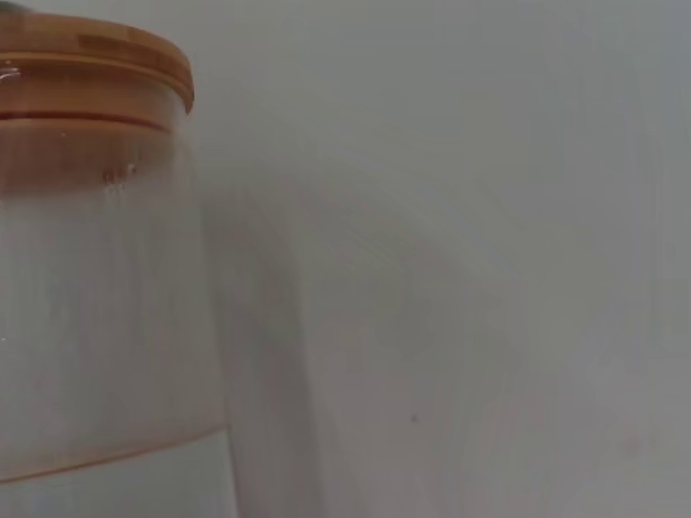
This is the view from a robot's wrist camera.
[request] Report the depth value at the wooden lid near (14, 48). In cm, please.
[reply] 27.3 centimeters.
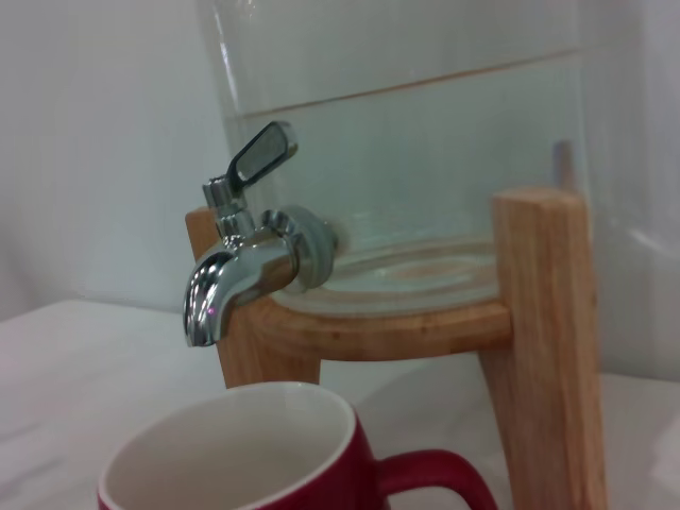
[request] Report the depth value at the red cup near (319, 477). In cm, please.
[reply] 17.6 centimeters.
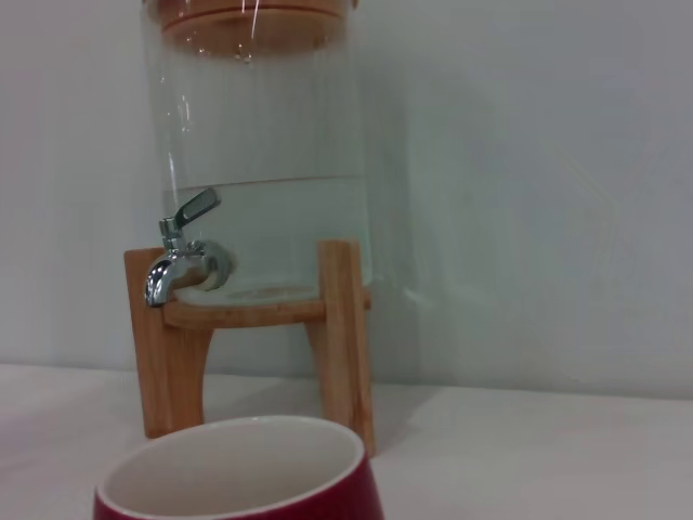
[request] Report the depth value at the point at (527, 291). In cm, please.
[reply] 53.7 centimeters.
